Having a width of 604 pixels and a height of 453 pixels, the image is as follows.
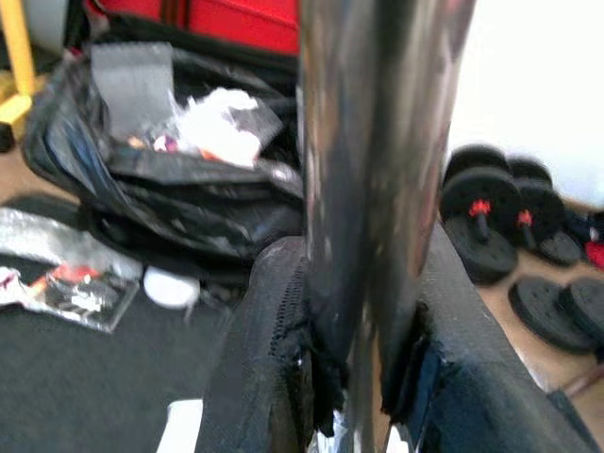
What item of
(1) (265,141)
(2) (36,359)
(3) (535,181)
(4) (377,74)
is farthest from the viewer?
(3) (535,181)

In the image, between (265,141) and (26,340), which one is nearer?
(26,340)

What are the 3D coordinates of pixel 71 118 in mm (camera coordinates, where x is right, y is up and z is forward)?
(-320, 145, 530)

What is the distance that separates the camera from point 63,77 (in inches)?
23.32

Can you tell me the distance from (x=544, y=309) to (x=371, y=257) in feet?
3.243

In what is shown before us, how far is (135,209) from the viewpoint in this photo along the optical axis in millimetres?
528

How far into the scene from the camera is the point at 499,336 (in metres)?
0.063

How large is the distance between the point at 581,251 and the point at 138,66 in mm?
1240

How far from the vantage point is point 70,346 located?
539 millimetres

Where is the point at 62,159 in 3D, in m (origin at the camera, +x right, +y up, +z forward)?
(-0.324, 0.086, 0.517)

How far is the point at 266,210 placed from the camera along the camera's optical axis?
617 mm

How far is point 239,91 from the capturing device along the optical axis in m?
0.734

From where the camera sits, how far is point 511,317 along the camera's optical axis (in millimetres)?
875

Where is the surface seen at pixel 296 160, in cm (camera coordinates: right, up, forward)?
(-1.1, 11.9, 73.8)

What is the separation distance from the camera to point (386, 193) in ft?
0.209

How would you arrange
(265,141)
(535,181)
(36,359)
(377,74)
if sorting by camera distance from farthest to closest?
(535,181) → (265,141) → (36,359) → (377,74)

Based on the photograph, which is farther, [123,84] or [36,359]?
[123,84]

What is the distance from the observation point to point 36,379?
0.497 metres

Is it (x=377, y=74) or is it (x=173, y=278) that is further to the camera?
(x=173, y=278)

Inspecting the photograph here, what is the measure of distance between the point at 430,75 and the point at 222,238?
572mm

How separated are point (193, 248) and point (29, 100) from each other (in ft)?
2.165

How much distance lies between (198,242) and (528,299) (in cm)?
75.9

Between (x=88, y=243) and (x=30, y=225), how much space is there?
0.107 m
